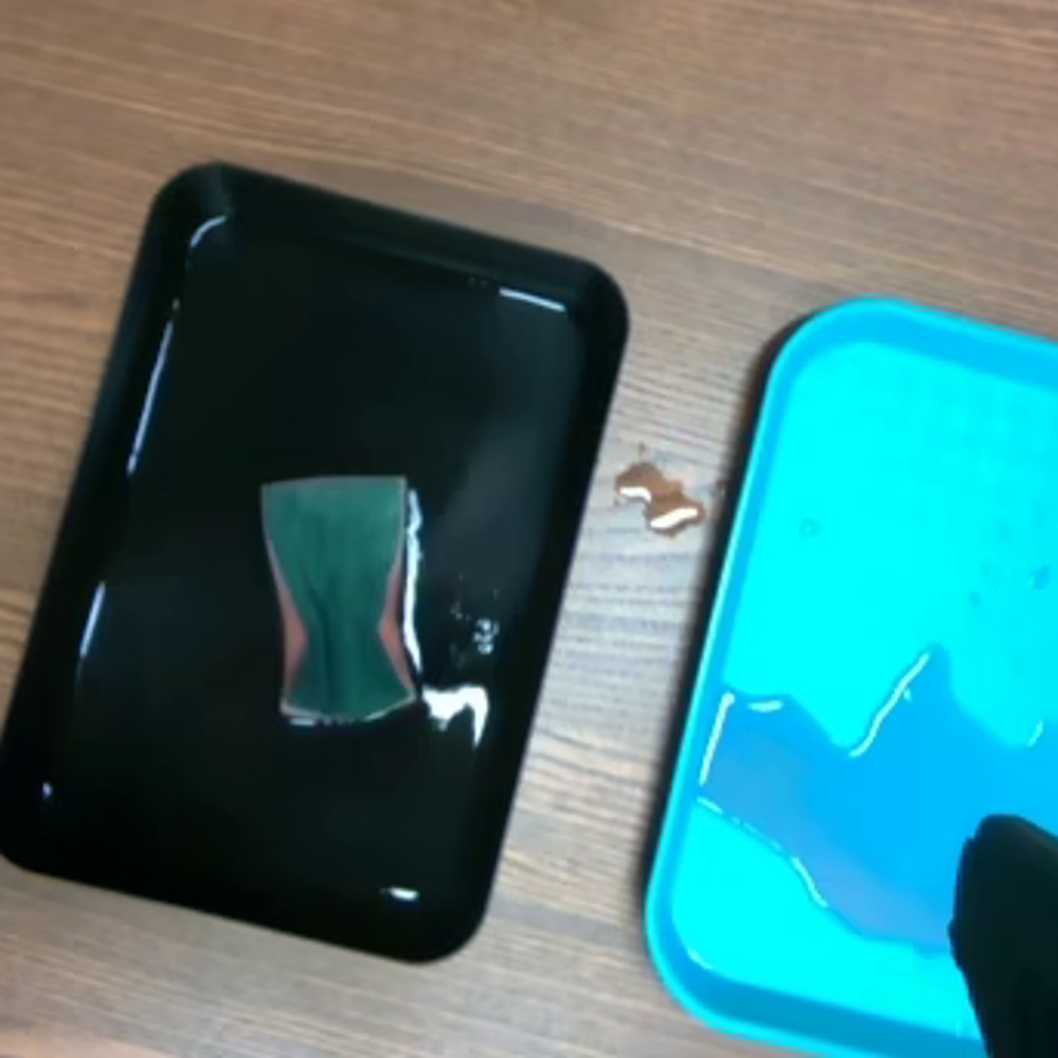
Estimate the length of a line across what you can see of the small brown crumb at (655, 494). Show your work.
True size ≈ 3.6 cm
Opposite edges: (626, 468), (690, 526)
Size in the image = sqrt((690 - 626)^2 + (526 - 468)^2) = 86 px
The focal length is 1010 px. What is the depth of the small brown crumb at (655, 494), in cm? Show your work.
Distance from the camera = focal length * true size / size in the image = 1010 * 3.6 / 86 = 42.3 cm
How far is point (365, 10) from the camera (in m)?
0.430
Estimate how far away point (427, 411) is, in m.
0.416
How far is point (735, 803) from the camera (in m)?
0.415
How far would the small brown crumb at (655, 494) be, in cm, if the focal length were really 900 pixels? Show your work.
Distance from the camera = focal length * true size / size in the image = 900 * 3.6 / 86 = 37.7 cm
